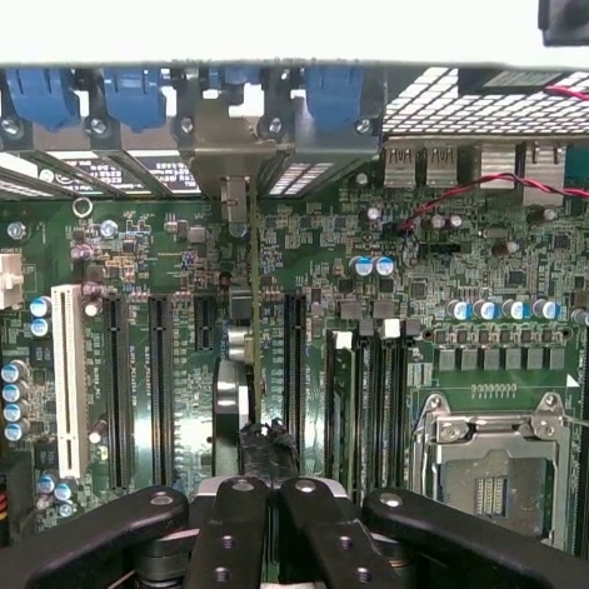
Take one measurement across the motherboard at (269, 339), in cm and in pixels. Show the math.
Physical size: about 27.4 cm
Edges: (3, 329), (587, 353)
Apparent size = sqrt((587 - 3)^2 + (353 - 329)^2) = 584 px
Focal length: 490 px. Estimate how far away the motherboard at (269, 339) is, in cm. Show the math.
Depth = focal length * physical size / apparent size = 490 * 27.4 / 584 = 23.0 cm
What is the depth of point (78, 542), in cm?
8.4
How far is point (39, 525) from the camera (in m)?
0.23
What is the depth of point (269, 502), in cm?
11.0
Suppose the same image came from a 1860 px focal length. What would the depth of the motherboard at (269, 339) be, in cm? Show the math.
Depth = focal length * physical size / apparent size = 1860 * 27.4 / 584 = 87.3 cm
